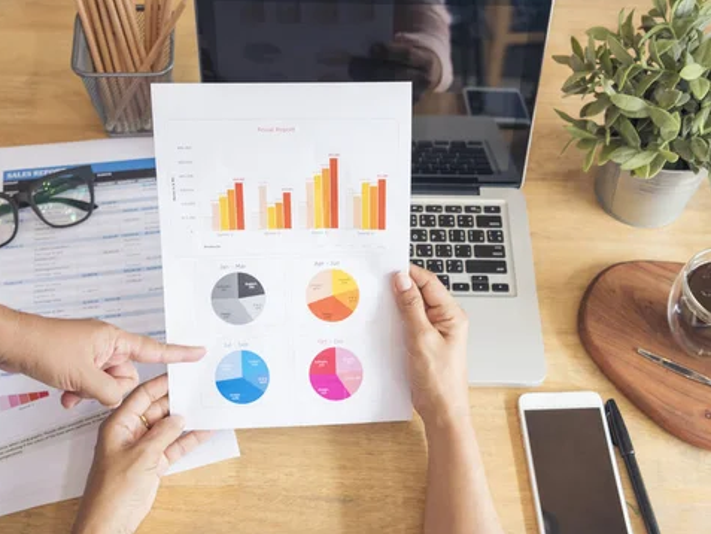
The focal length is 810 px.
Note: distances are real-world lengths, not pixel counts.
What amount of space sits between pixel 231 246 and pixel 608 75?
445 mm

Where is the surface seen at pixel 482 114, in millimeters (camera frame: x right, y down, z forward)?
(149, -180, 954)

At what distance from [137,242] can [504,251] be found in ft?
1.45

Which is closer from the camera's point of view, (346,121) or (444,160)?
(346,121)

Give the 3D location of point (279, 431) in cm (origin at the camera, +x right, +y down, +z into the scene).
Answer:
(-8, 18, 86)

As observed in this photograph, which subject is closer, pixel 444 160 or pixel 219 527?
pixel 219 527

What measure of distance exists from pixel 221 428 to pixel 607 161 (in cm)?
52

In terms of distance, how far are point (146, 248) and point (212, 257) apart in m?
0.19

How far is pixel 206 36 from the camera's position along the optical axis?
2.92ft

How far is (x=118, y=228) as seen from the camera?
985mm

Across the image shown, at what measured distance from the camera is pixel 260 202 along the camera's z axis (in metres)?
0.81

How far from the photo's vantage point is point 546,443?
0.85 meters

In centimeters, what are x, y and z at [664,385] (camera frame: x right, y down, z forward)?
(33, 13, 87)

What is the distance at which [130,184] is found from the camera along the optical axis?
102 cm

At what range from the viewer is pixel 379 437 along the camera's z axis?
86 cm

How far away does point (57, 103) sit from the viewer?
1084mm

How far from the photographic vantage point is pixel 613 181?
0.99 meters

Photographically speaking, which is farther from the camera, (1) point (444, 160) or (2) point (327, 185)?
(1) point (444, 160)

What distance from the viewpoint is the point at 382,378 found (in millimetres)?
840

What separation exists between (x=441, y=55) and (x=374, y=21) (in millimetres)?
86

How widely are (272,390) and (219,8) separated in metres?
0.41
